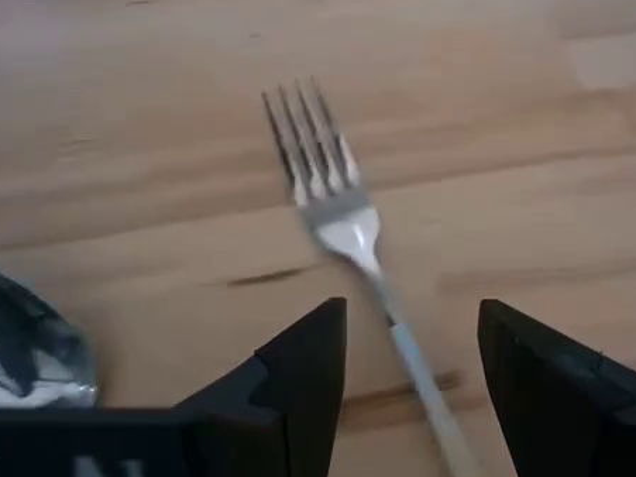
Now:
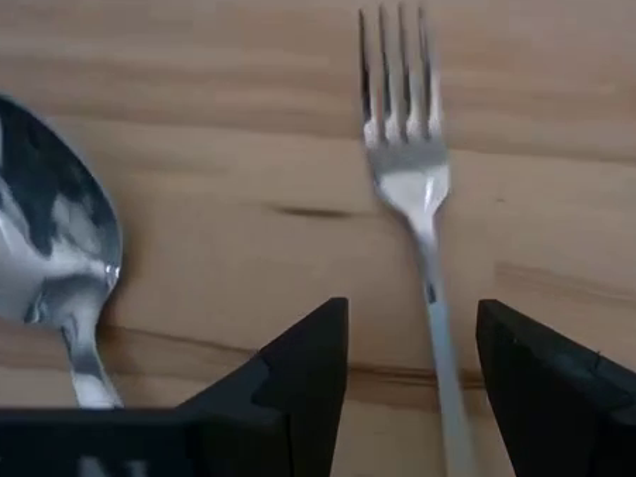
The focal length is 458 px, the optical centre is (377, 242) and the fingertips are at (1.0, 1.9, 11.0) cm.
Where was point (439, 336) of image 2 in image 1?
[410, 352]
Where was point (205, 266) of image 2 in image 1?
[178, 354]
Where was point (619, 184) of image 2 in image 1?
[515, 184]
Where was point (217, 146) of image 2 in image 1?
[165, 241]
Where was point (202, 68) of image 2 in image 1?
[133, 175]
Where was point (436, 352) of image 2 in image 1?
[411, 366]
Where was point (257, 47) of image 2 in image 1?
[179, 144]
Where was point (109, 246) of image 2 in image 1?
[83, 362]
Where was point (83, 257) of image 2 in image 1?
[54, 385]
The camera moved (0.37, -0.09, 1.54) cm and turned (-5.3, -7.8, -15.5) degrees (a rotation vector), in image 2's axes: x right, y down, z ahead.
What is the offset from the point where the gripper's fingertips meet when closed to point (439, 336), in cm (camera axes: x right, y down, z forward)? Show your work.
In image 1: (410, 352)
Lens distortion: small
Without the rotation = (410, 352) rotated by (5.3, 7.8, 15.5) degrees = (447, 323)
Disparity in y = 323 - 336 = -13 px
Pixels from centre = 323 - 242 = 81 px
Depth = (focal length * move down - pixels from centre * move ahead) / disparity = (458 * (-0.09) - 81 * 1.54) / (-13) = (-41.22 - 124.74) / (-13) = -165.96 / (-13) = 12.8 cm
Right of the camera = (x - centre x) * depth / focal length = (439 - 377) * 12.8 / 458 = 1.7 cm
Down from the camera = (y - centre y) * depth / focal length = (336 - 242) * 12.8 / 458 = 2.6 cm
Offset = (right, down, depth) - fingertips = (1.7, 2.6, 12.8) - (1.0, 1.9, 11.0) = (0.7, 0.7, 1.8) cm
Between the fingers? maybe
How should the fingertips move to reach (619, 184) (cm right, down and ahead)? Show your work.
In image 1: (515, 184)
Lens distortion: small
Without the rotation = (515, 184) rotated by (5.3, 7.8, 15.5) degrees = (605, 187)
Disparity in x = 605 - 619 = -14 px
Pixels from centre = 605 - 377 = 228 px
Depth = (focal length * move right - pixels from centre * move ahead) / disparity = (458 * 0.37 - 228 * 1.54) / (-14) = (169.46 - 351.12) / (-14) = -181.66 / (-14) = 13.0 cm
Right of the camera = (x - centre x) * depth / focal length = (619 - 377) * 13.0 / 458 = 6.9 cm
Down from the camera = (y - centre y) * depth / focal length = (184 - 242) * 13.0 / 458 = -1.6 cm
Offset = (right, down, depth) - fingertips = (6.9, -1.6, 13.0) - (1.0, 1.9, 11.0) = (5.9, -3.5, 2.0) cm
Between the fingers? no
